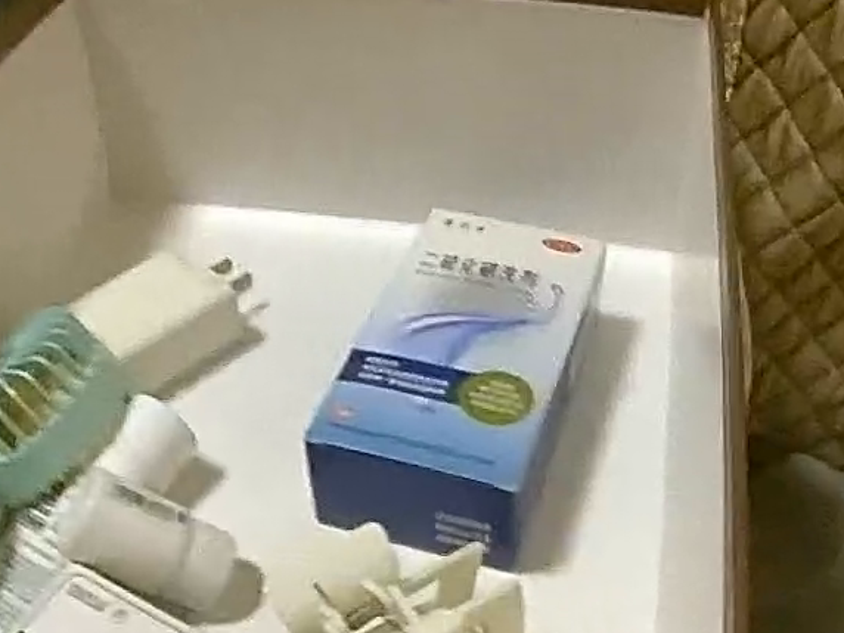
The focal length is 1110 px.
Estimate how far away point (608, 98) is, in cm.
38.6
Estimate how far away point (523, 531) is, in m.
0.328
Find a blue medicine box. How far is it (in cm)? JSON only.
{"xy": [438, 415], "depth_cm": 32.2}
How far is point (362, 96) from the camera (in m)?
0.404
